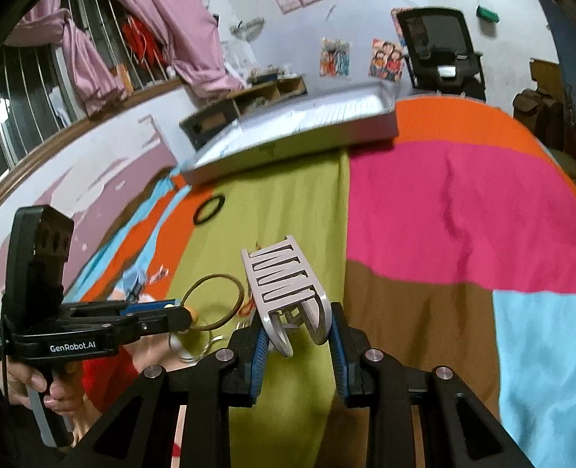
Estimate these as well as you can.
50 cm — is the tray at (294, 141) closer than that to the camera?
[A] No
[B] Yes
B
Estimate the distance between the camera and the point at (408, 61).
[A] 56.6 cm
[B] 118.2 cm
B
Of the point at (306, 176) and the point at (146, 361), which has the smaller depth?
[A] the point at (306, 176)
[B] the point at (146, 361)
B
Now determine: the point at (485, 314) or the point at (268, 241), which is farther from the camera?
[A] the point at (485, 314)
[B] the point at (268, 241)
B
